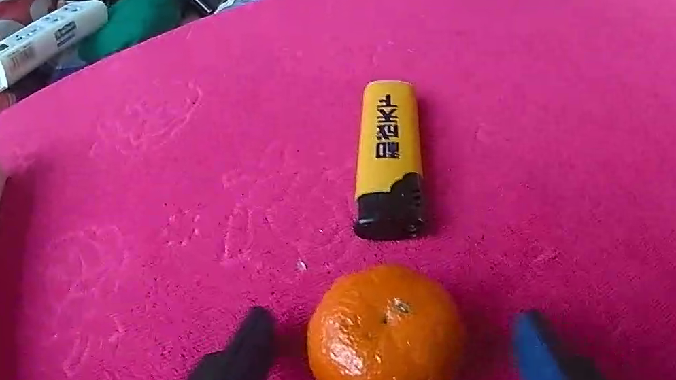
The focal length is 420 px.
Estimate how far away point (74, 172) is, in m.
0.171
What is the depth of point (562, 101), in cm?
19.6
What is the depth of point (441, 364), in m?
0.097
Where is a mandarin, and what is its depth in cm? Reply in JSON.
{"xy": [386, 339], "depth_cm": 9.5}
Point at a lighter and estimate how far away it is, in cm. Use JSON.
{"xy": [390, 159], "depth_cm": 15.4}
